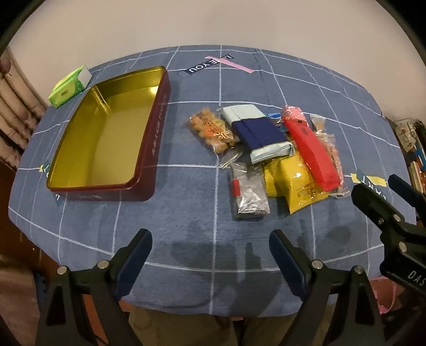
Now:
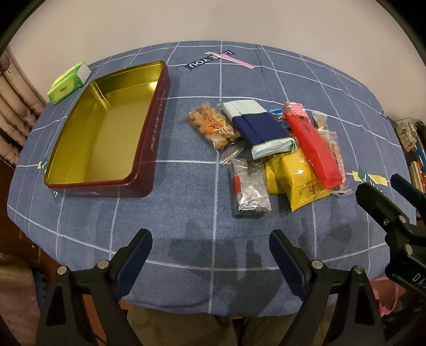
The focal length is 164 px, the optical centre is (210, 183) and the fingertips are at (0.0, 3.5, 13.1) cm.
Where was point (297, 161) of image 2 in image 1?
[295, 164]
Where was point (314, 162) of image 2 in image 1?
[311, 165]
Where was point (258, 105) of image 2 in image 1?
[257, 110]
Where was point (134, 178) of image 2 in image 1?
[136, 182]
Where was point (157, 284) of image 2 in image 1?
[158, 285]
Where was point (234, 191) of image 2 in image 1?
[234, 194]
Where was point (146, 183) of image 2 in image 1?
[148, 187]
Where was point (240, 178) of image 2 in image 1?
[240, 181]
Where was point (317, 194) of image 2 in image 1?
[315, 196]
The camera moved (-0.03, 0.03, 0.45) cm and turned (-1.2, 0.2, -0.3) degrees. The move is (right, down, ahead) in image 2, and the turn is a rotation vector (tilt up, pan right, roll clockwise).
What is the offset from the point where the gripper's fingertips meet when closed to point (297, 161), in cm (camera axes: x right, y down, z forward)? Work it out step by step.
In image 1: (295, 164)
Lens distortion: too large to triangulate
Depth by eye ≈ 16.3 cm
Right of the camera ≈ 9.7 cm
Down from the camera ≈ -2.5 cm
From the fingertips = (right, down, depth) − fingertips = (9.7, -2.5, 16.3) − (0.0, 3.5, 13.1) = (9.7, -6.0, 3.2) cm
Is that point where the fingertips would close? no
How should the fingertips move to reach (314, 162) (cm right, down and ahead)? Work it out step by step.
In image 1: (311, 165)
Lens distortion: too large to triangulate
Depth by eye ≈ 15.5 cm
Right of the camera ≈ 11.6 cm
Down from the camera ≈ -2.4 cm
From the fingertips = (right, down, depth) − fingertips = (11.6, -2.4, 15.5) − (0.0, 3.5, 13.1) = (11.6, -5.9, 2.4) cm
Is that point where the fingertips would close? no
